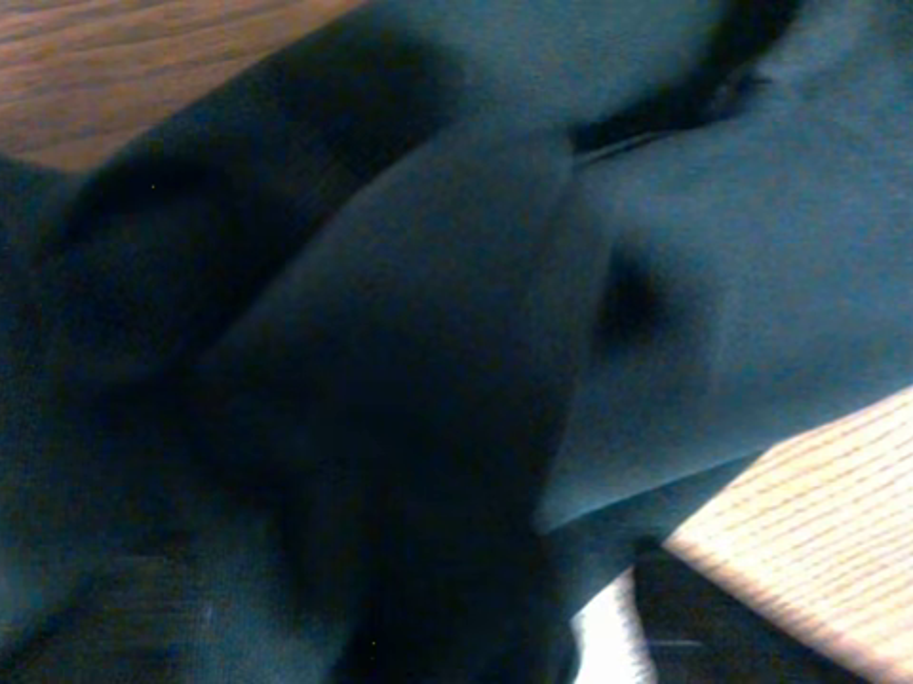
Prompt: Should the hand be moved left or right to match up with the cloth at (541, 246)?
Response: right

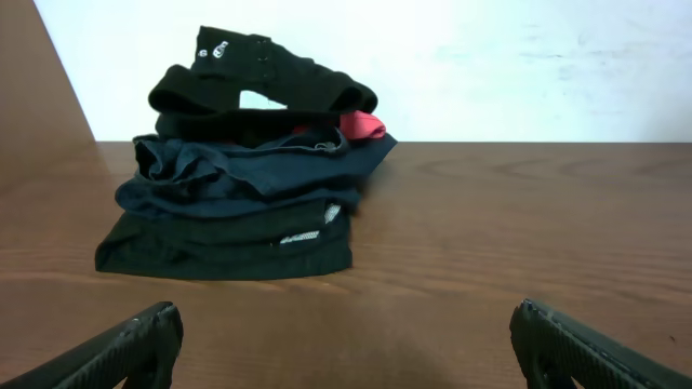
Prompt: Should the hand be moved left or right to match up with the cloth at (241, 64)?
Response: left

